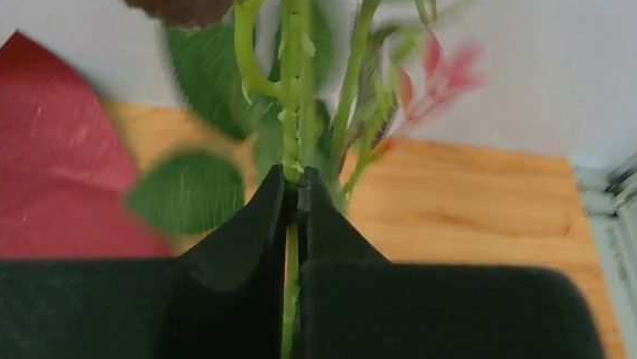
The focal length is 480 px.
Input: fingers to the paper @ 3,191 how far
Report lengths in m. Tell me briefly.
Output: 0.379 m.
